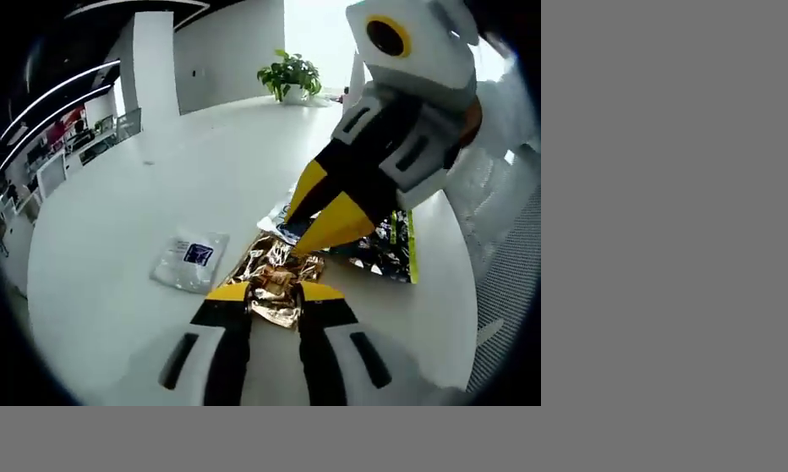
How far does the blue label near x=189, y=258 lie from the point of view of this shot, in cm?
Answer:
14.1 cm
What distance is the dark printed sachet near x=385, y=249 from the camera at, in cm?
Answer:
13.9 cm
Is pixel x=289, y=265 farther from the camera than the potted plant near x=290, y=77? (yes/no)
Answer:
No
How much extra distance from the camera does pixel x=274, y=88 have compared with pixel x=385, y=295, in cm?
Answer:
76.5 cm
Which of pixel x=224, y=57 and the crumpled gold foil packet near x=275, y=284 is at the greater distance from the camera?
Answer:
Pixel x=224, y=57
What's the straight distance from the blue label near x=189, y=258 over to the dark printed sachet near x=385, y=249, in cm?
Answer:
17.8 cm
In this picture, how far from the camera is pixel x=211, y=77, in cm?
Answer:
238.9 cm
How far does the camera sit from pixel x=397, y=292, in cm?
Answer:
10.6 cm
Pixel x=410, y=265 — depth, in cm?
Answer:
12.2 cm
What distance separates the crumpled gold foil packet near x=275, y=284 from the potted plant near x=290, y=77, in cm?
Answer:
101.7 cm
